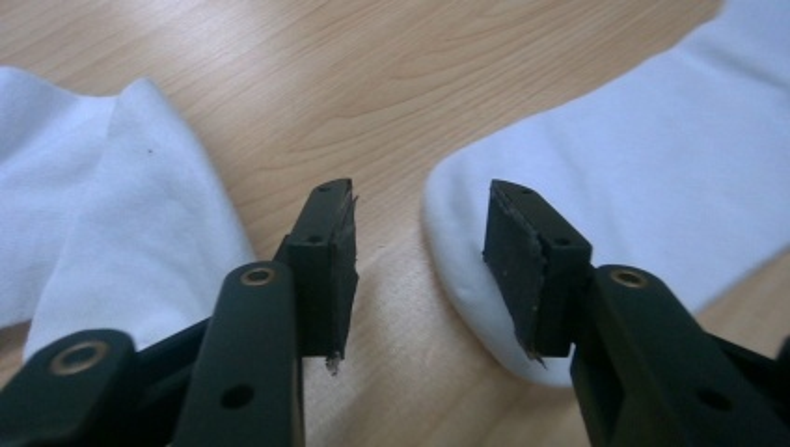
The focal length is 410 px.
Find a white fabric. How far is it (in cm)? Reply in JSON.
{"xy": [656, 159], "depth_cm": 14.6}
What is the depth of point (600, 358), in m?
0.072
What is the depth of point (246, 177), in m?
0.149
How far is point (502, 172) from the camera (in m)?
0.143
